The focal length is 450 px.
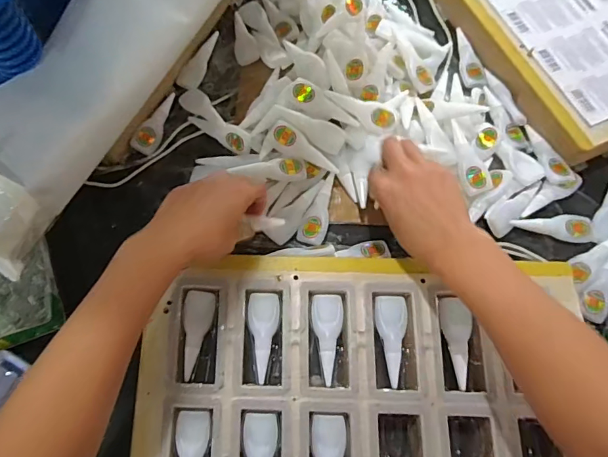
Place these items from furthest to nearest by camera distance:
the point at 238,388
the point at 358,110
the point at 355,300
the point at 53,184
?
the point at 358,110, the point at 355,300, the point at 238,388, the point at 53,184

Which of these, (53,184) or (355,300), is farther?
(355,300)

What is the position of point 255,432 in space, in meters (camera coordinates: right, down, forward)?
(-0.045, 0.185, 0.386)

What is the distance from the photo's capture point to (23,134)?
0.337 m

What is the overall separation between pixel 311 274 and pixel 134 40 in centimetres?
26.1

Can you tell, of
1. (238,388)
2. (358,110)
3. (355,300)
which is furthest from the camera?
(358,110)

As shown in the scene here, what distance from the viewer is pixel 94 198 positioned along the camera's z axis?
1.573 feet

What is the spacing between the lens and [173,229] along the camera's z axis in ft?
1.089

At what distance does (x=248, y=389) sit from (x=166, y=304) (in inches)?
4.46

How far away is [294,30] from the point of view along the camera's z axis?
1.946 feet

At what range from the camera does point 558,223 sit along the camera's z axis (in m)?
0.517

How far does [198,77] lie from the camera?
577 millimetres

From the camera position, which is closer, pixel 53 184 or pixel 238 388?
pixel 53 184

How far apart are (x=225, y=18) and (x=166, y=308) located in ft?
1.310

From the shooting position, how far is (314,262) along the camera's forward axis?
457mm

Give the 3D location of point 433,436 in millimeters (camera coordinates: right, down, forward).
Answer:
(113, 185, 394)

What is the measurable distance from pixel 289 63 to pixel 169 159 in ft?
0.598

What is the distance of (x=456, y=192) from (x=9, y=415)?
1.292 ft

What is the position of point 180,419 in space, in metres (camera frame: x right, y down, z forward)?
(-0.114, 0.175, 0.385)

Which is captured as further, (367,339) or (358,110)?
(358,110)

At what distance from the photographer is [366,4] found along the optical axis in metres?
0.612

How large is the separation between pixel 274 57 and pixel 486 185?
285mm

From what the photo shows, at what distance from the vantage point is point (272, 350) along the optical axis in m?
0.418
